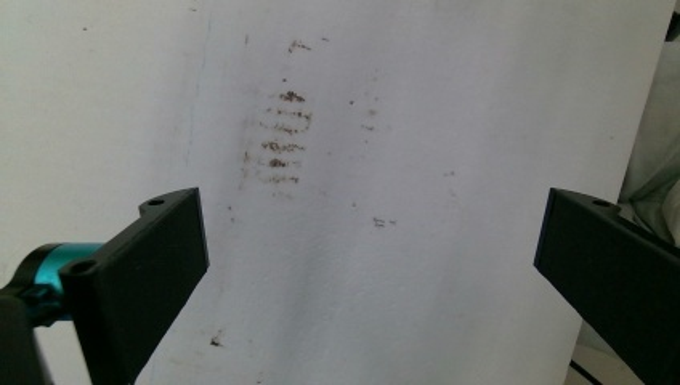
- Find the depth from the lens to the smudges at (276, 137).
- Maybe 0.233 m.
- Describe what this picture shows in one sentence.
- Two black gripper jaws extend in from the left and right over a pale, flat surface marked with dark brown smudges.
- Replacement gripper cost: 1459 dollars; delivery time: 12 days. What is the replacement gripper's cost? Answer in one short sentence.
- The replacement gripper costs 1459 dollars.
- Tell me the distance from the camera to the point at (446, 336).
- Roughly 0.250 m.
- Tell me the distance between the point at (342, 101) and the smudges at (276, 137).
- 0.050 m
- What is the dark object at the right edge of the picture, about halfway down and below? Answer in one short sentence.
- It is a black gripper jaw.
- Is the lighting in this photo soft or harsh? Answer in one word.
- Soft
